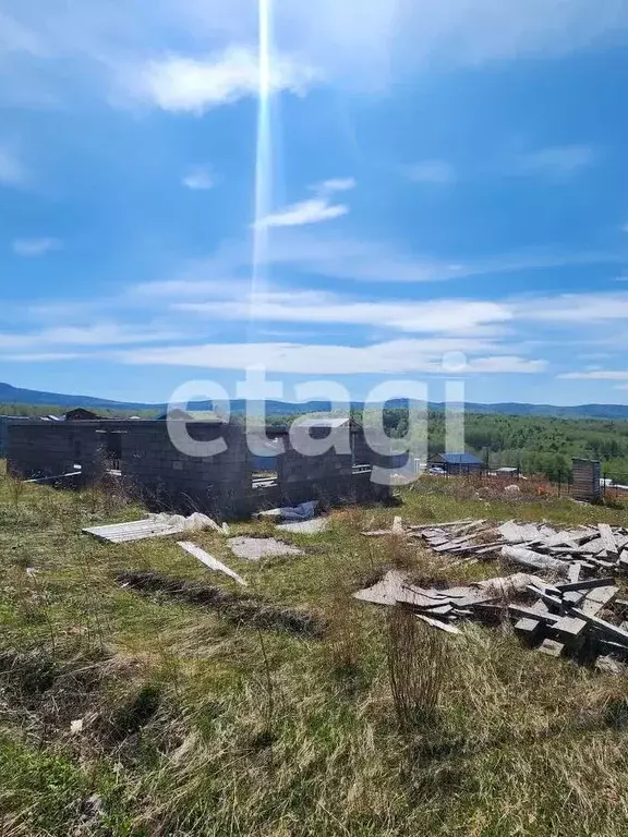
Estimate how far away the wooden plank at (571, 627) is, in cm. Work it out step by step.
Edge pixels: (551, 626), (585, 626)
Actual size ≈ 28.9 cm
Size in pixels = 585 - 551 = 34 px
Focal length ≈ 560 px
Distance from the camera = focal length × actual size / size in pixels = 560 × 28.9 / 34 = 476.0 cm
